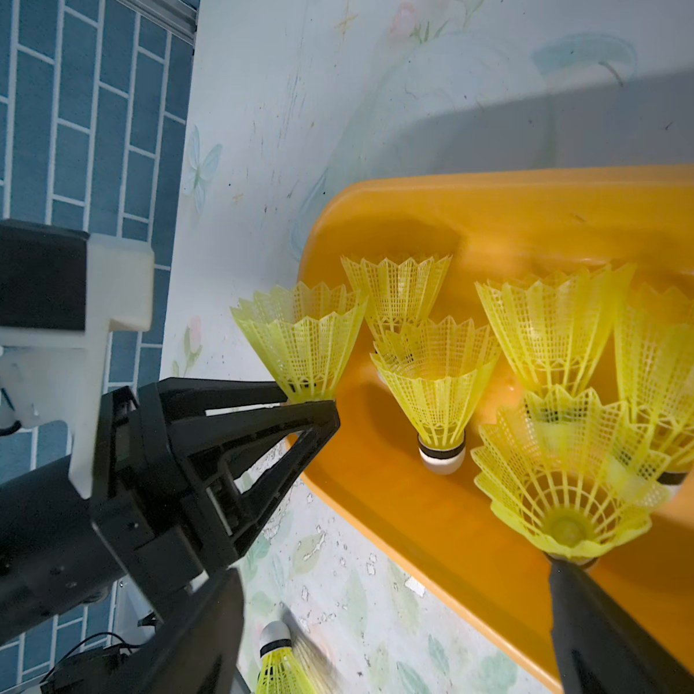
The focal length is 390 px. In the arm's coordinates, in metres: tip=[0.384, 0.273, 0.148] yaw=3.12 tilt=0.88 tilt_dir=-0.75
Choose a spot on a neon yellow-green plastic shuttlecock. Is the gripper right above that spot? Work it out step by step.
Neon yellow-green plastic shuttlecock: at (554, 314)
Where the gripper would land: (525, 508)
Gap right in the image ≈ 0.011 m
Gap up in the image ≈ 0.073 m
Image right, in the arm's axes = (cos(yaw), sin(yaw)) = (cos(3.12), sin(3.12)) = (-1.000, 0.022)
Image up, in the arm's axes = (-sin(yaw), cos(yaw)) = (-0.022, -1.000)
Move = gap right · image right + gap up · image up = 0.011 · (-1.000, 0.022) + 0.073 · (-0.022, -1.000) = (-0.013, -0.073) m
Goal = tip + move = (0.384, 0.273) + (-0.013, -0.073) = (0.371, 0.200) m
Length of the move = √((-0.013)² + (-0.073)²) = 0.074 m
Lined up (within 0.02 m)? 0.074 ≥ 0.02, so no
